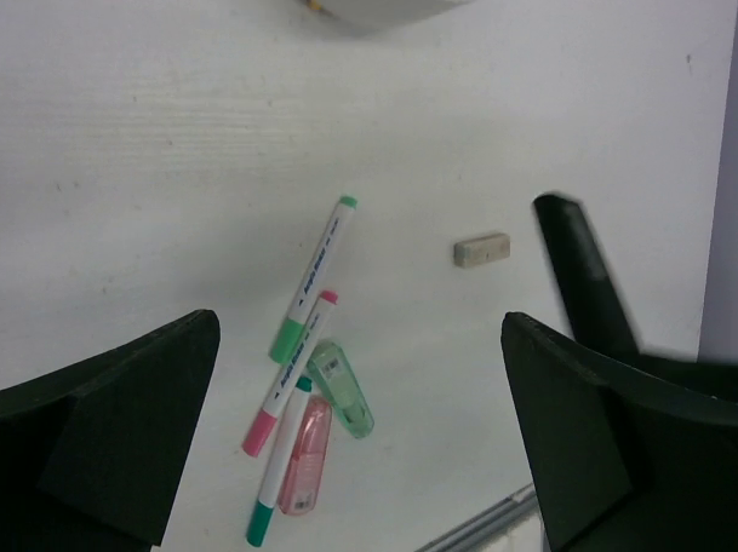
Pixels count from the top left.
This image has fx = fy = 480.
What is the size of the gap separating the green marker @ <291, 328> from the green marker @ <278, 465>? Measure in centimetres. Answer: 2 cm
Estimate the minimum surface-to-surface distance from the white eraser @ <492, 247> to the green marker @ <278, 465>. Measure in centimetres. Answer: 15 cm
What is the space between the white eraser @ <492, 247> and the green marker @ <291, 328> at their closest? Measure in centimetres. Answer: 10 cm
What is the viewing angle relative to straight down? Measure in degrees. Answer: 33 degrees
